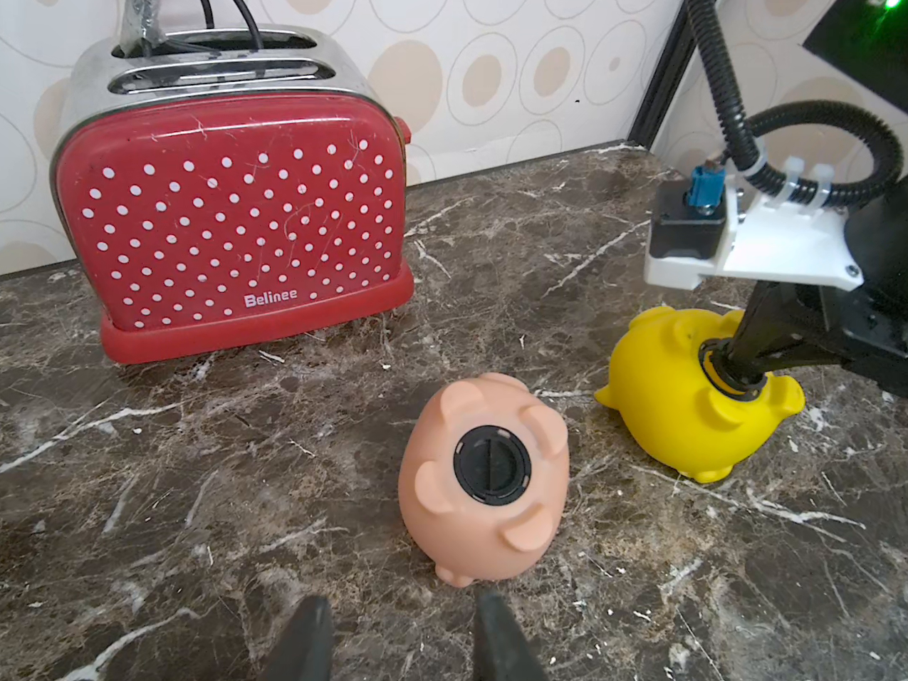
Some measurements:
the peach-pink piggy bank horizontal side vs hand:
Right
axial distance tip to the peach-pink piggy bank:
6 inches
